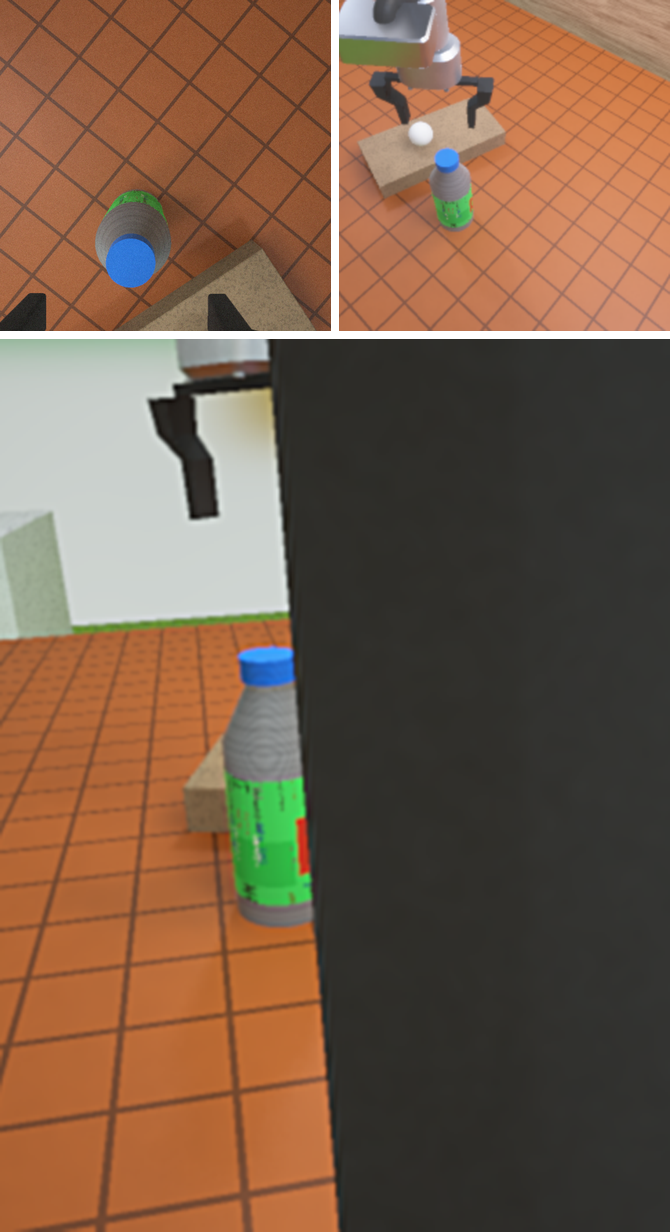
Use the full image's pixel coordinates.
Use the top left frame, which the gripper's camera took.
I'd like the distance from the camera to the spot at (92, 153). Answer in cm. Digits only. 35.5
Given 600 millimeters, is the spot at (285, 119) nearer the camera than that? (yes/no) yes
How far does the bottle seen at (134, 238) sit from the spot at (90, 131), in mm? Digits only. 176
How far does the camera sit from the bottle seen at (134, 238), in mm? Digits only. 208
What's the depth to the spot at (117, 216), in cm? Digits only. 24.4
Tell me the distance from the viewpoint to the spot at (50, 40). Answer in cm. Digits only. 34.7
